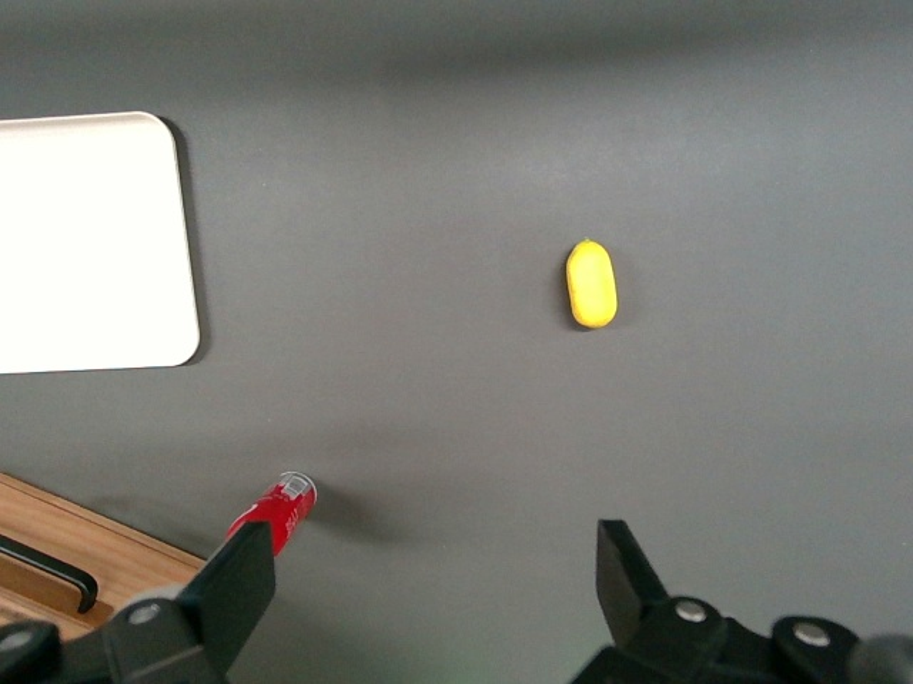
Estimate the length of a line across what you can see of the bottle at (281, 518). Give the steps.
Physical size ~ 4.9 cm
Endpoints: (257, 501), (295, 529)
Apparent size = sqrt((295 - 257)**2 + (529 - 501)**2) = 47 px
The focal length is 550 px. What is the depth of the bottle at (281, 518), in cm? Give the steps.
Distance from the camera = focal length * physical size / apparent size = 550 * 4.9 / 47 = 57.3 cm
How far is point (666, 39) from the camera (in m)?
0.544
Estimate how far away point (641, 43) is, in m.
0.545
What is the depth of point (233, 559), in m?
0.118
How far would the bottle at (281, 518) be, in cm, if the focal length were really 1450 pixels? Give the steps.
Distance from the camera = focal length * physical size / apparent size = 1450 * 4.9 / 47 = 151.2 cm
